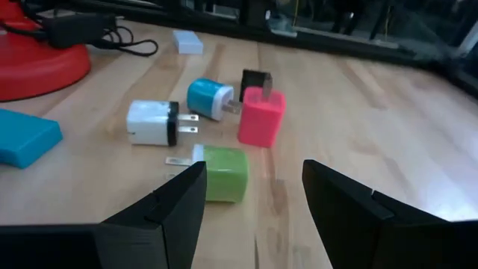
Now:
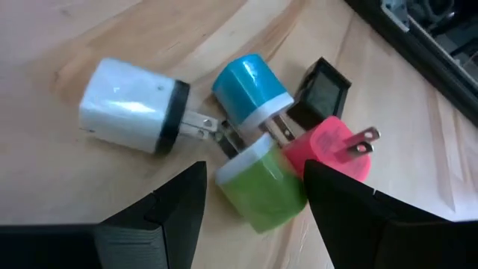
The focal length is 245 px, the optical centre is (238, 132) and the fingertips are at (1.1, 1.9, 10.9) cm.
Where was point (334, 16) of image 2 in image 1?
[245, 49]
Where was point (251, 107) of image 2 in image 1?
[211, 99]
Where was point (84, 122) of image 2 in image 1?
[130, 128]
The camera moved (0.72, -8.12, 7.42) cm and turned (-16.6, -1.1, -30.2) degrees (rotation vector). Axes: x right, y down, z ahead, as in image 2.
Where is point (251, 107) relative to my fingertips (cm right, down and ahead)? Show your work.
Match in image 1: (211, 99)
Lens distortion: small
Corrected for the turn = (211, 99) rotated by (16.6, 1.1, 30.2) degrees = (255, 16)
Disparity in y = 16 - 107 = -91 px
Pixels from centre = 16 - 132 = -116 px
Depth = (focal length * move down - pixels from centre * move ahead) / disparity = (245 * (-8.12) - (-116) * 7.42) / (-91) = (-1989.4 - (-860.72)) / (-91) = -1128.68 / (-91) = 12.4 cm
Right of the camera = (x - centre x) * depth / focal length = (251 - 238) * 12.4 / 245 = 0.7 cm
Down from the camera = (y - centre y) * depth / focal length = (107 - 132) * 12.4 / 245 = -1.3 cm
Offset = (right, down, depth) - fingertips = (0.7, -1.3, 12.4) - (1.1, 1.9, 10.9) = (-0.4, -3.2, 1.5) cm
Would closing now pinch that exact spot? no
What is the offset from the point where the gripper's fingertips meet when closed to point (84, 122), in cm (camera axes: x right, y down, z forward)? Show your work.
Match in image 1: (130, 128)
Lens distortion: small
Corrected for the turn = (130, 128) rotated by (16.6, 1.1, 30.2) degrees = (164, 0)
Disparity in y = 0 - 122 = -122 px
Pixels from centre = 0 - 132 = -132 px
Depth = (focal length * move down - pixels from centre * move ahead) / disparity = (245 * (-8.12) - (-132) * 7.42) / (-122) = (-1989.4 - (-979.44)) / (-122) = -1009.96 / (-122) = 8.3 cm
Right of the camera = (x - centre x) * depth / focal length = (84 - 238) * 8.3 / 245 = -5.2 cm
Down from the camera = (y - centre y) * depth / focal length = (122 - 132) * 8.3 / 245 = -0.3 cm
Offset = (right, down, depth) - fingertips = (-5.2, -0.3, 8.3) - (1.1, 1.9, 10.9) = (-6.3, -2.2, -2.6) cm
Would closing now pinch that exact spot? no
